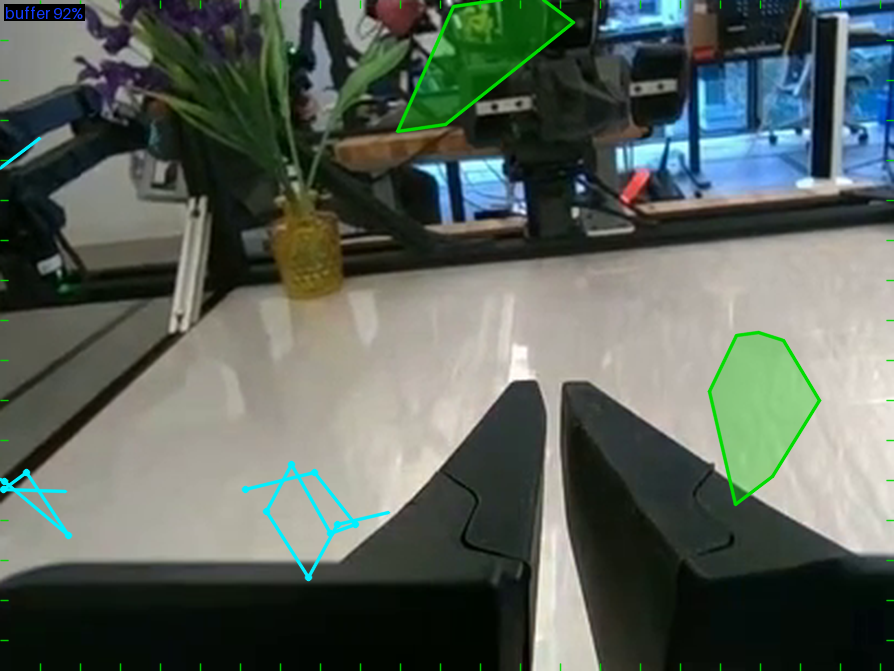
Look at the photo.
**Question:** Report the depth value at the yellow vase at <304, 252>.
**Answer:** 713 mm

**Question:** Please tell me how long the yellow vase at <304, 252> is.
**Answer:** 95 mm

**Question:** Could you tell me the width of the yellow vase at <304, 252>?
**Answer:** 67 mm

